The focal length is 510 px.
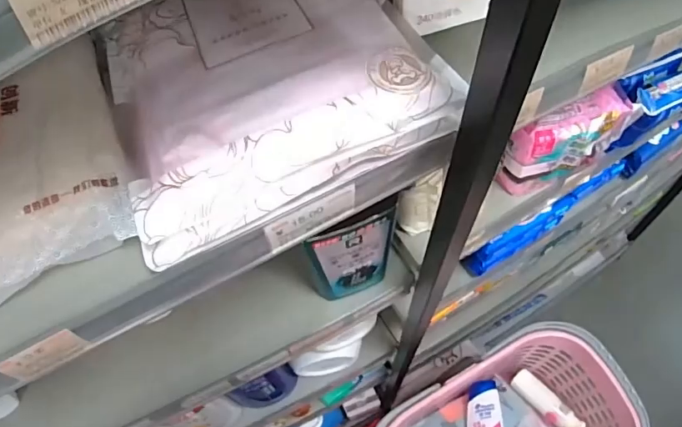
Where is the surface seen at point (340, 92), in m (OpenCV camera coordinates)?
(-0.001, -0.060, 0.253)

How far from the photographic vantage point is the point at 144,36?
30.0 centimetres

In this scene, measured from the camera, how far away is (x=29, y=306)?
0.804 feet

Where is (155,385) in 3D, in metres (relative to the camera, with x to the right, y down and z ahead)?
(-0.185, 0.171, 0.469)

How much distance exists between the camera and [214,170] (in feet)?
0.79

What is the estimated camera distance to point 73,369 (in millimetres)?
443

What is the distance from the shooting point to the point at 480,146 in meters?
0.26

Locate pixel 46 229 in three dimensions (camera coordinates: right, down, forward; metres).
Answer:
(-0.153, 0.009, 0.235)

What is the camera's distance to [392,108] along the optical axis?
9.93 inches

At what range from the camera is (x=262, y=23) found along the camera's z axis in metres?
0.29

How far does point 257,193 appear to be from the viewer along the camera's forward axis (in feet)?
0.84

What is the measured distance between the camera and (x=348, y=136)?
249 millimetres
